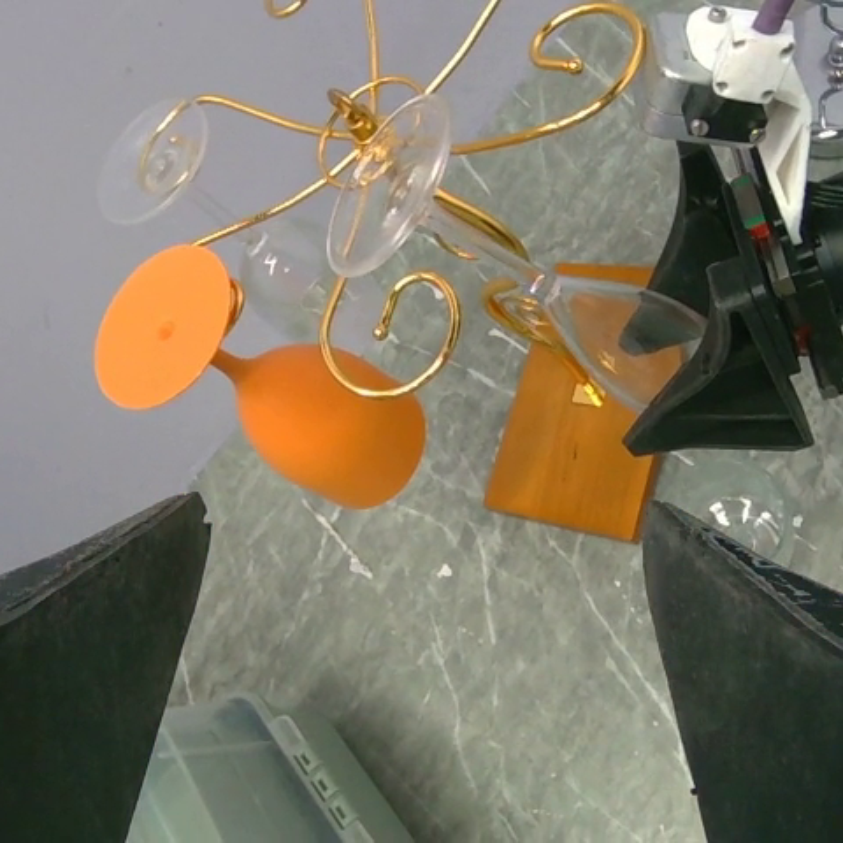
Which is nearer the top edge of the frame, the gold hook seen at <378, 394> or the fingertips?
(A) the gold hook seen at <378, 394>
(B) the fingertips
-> A
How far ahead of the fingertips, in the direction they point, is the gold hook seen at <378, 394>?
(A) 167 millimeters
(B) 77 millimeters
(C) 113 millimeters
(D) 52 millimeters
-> A
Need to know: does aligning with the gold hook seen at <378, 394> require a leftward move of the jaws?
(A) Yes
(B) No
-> A
